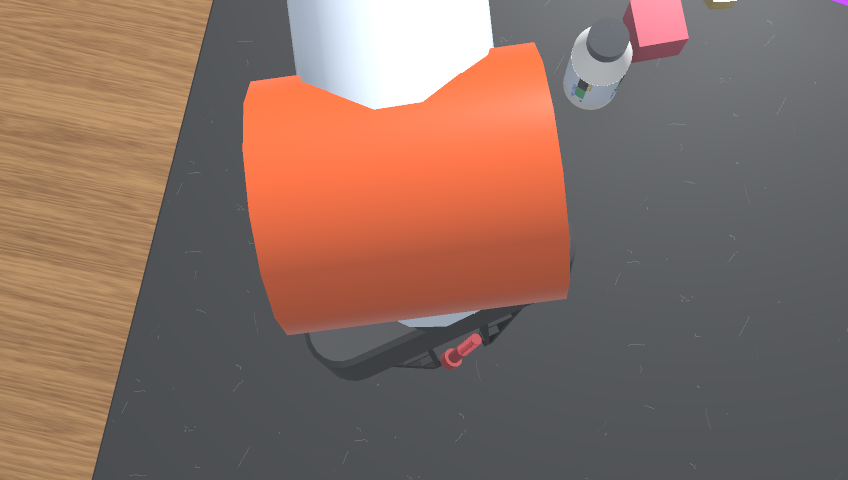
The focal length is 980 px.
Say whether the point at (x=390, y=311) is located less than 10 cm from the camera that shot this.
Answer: no
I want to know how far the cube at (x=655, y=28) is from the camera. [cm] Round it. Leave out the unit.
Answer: 79
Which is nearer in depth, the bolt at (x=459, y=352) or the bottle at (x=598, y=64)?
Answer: bolt
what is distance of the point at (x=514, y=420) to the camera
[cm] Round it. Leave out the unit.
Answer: 79
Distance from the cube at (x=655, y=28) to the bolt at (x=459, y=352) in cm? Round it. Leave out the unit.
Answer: 34
